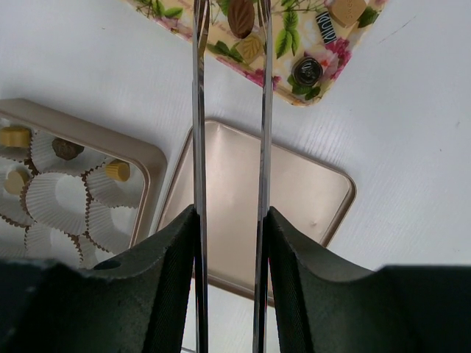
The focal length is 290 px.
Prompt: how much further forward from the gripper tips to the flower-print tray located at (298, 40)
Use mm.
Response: roughly 182 millimetres

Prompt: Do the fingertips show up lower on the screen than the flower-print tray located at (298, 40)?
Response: yes

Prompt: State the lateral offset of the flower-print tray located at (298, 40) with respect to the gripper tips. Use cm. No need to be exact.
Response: right: 6 centimetres

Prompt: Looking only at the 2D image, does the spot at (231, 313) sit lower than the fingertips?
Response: yes

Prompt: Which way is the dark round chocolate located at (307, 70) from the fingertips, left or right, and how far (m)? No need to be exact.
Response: right: 0.07 metres

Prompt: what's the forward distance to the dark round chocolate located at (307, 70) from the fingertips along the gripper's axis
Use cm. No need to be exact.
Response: roughly 16 centimetres

